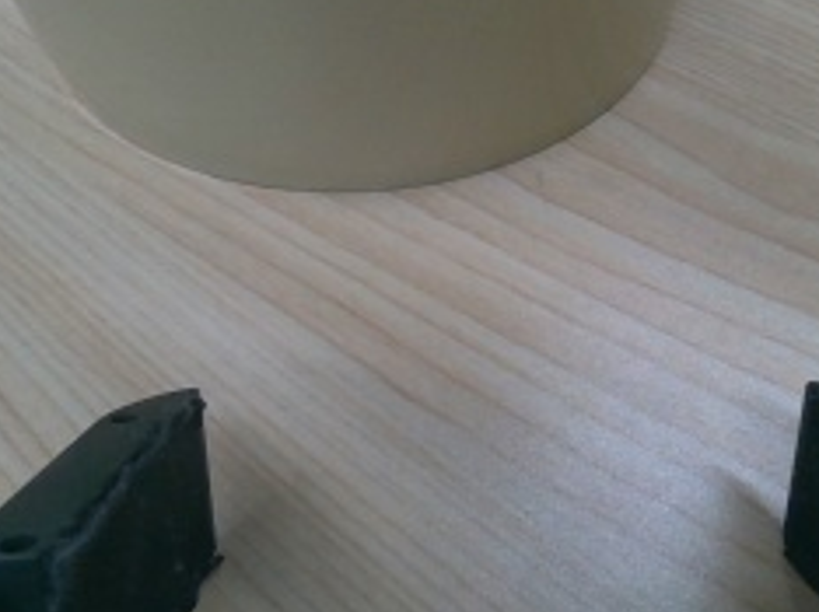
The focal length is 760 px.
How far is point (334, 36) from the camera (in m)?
0.11
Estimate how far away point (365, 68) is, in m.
0.11
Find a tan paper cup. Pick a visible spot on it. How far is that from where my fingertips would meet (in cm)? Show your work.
Where the fingertips would meet: pixel (496, 418), depth ~ 11.2 cm
Tan paper cup: pixel (341, 71), depth ~ 11.2 cm
Forward = object depth - fingertip depth = 11.2 - 11.2 = 0.0 cm
Right of the fingertips ~ -2.3 cm
Down from the fingertips ~ -5.1 cm
Total distance = sqrt(forward**2 + right**2 + down**2) = sqrt(0.0**2 + (-2.3)**2 + (-5.1)**2) = 5.6 cm
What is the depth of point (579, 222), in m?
0.13
